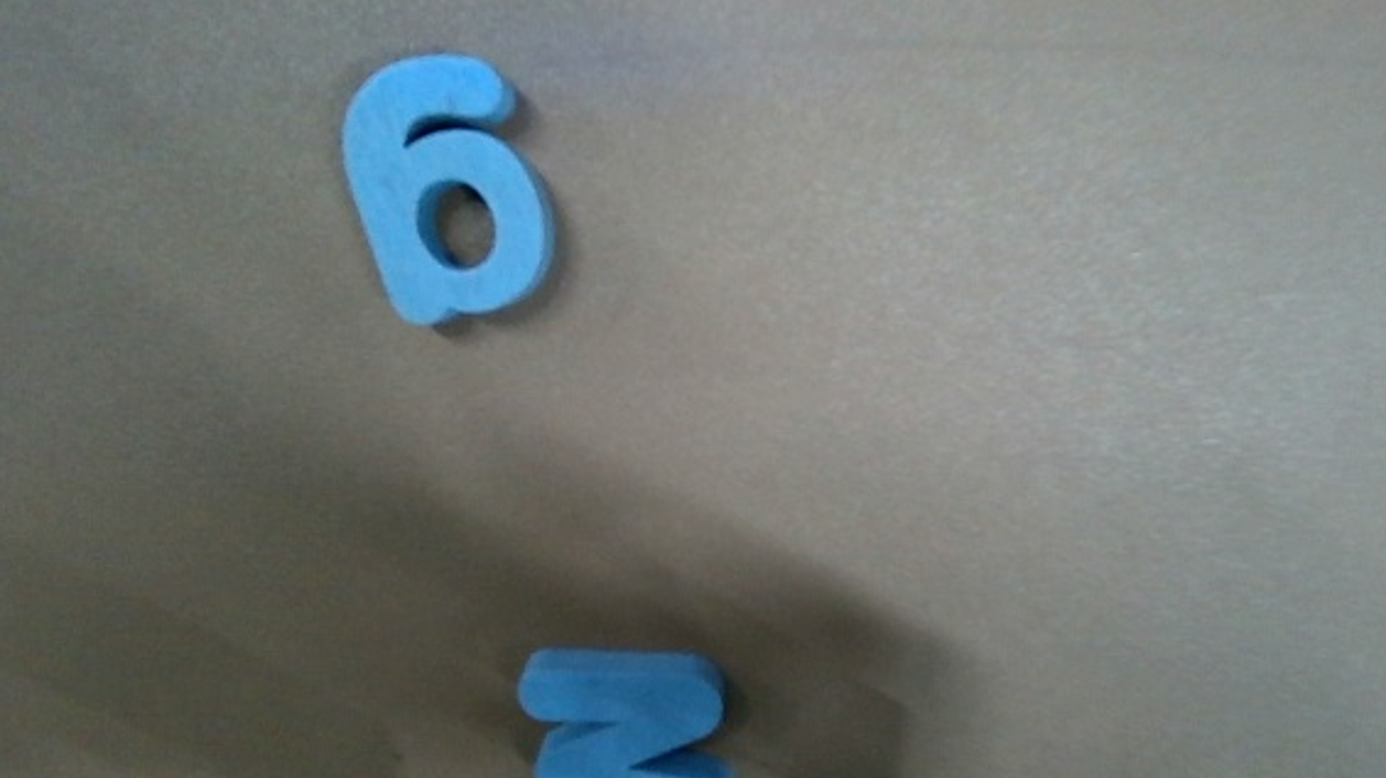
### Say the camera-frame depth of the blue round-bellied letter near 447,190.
Depth: 0.129 m.

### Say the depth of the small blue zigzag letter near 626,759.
Depth: 0.151 m.

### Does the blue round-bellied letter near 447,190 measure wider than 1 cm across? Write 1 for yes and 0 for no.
1

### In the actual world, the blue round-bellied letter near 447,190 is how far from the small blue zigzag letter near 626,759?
They're about 0.089 m apart.

